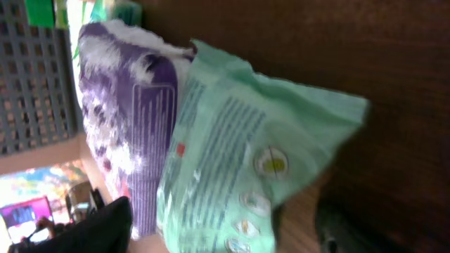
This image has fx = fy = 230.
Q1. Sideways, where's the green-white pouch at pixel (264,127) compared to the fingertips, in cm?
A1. right 1.4 cm

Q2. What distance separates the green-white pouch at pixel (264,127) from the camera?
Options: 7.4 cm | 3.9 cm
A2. 7.4 cm

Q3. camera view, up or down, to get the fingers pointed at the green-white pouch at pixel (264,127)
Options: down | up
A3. up

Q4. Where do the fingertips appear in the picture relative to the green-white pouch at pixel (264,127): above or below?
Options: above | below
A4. below

